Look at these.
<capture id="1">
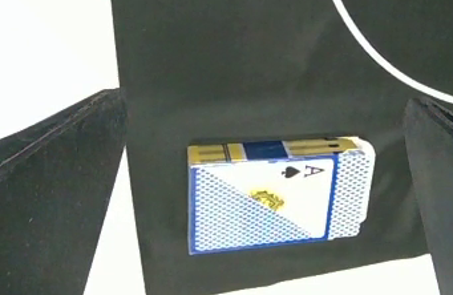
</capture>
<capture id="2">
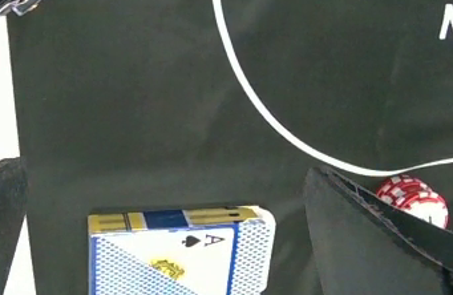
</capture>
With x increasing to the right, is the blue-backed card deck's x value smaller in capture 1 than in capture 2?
No.
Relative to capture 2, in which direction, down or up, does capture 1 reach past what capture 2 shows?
Down.
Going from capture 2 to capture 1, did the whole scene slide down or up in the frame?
Up.
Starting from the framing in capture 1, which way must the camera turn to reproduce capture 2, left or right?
Right.
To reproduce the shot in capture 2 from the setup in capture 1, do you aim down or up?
Up.
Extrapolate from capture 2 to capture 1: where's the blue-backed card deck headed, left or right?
Right.
